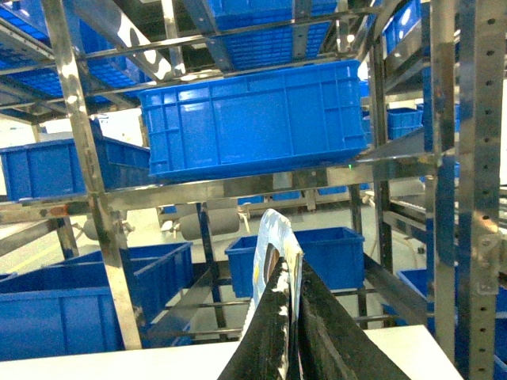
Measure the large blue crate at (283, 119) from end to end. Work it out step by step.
True span ≈ 38.6 cm
Endpoints: (149, 139), (359, 109)
Span in pixels = sqrt((359 - 149)^2 + (139 - 109)^2) = 212 px
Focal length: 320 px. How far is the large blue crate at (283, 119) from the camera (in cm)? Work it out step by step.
Distance from the camera = focal length * true span / span in pixels = 320 * 38.6 / 212 = 58.3 cm
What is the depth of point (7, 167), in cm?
91.9
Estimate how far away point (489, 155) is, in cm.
58.0
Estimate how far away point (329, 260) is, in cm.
105.3
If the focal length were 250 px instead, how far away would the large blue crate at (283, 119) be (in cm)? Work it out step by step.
Distance from the camera = focal length * true span / span in pixels = 250 * 38.6 / 212 = 45.5 cm
